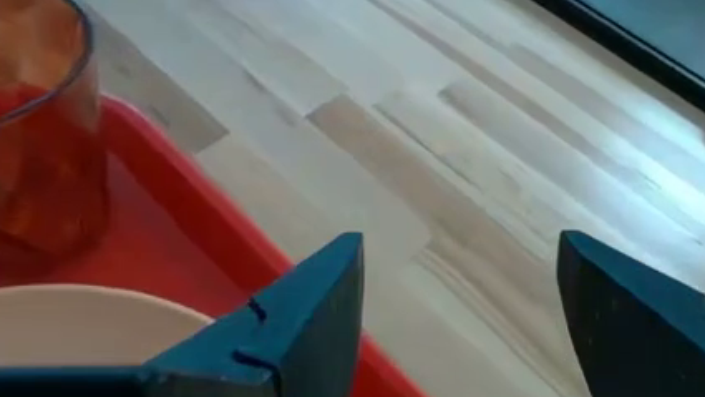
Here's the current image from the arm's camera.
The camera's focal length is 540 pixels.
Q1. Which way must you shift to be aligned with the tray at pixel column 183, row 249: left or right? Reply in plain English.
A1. Easy: left.

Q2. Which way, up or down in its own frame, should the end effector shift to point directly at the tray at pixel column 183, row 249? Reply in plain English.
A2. Move the gripper down.

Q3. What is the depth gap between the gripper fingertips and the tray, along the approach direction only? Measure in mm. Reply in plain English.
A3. Something like 154 millimeters.

